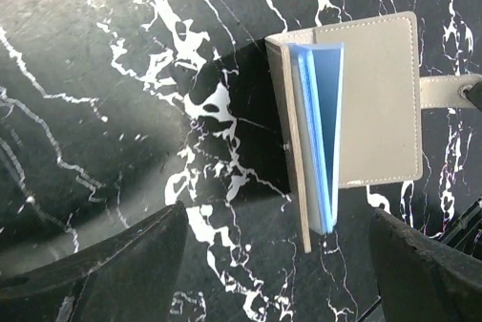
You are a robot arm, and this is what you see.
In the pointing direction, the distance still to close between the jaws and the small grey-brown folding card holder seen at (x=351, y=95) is 9.7 centimetres.
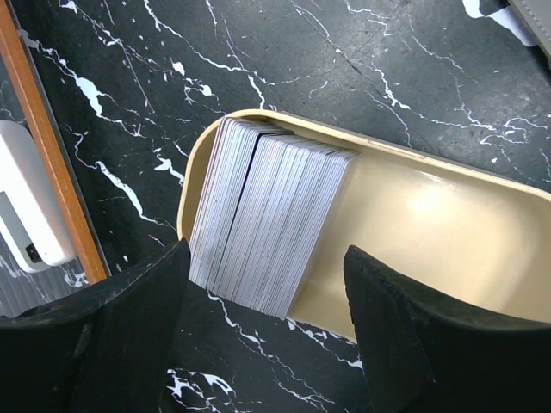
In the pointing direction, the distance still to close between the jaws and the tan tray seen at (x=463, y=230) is 3.0 centimetres.
